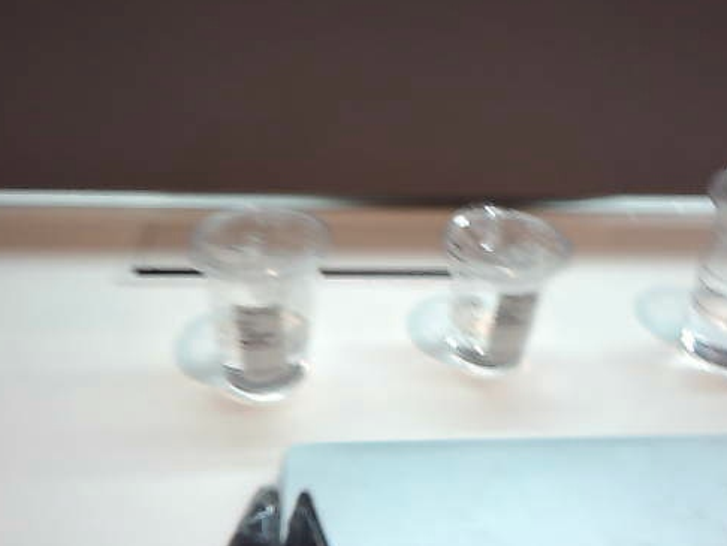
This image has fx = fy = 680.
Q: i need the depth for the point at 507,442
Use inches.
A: 17.5 in
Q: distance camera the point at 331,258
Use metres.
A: 0.666 m
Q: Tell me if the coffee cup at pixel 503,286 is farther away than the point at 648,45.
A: nope
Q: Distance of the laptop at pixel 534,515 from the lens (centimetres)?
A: 40.0 cm
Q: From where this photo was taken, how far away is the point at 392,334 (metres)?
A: 0.569 m
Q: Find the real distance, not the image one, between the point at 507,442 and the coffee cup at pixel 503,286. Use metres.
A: 0.103 m
